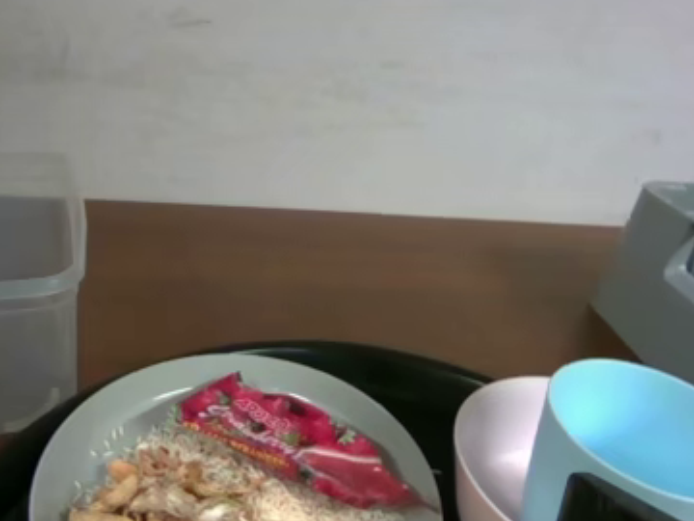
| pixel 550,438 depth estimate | 0.258 m |
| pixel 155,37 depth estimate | 0.529 m |
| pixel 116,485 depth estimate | 0.281 m |
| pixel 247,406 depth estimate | 0.324 m |
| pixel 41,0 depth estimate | 0.498 m |
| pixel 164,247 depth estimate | 0.519 m |
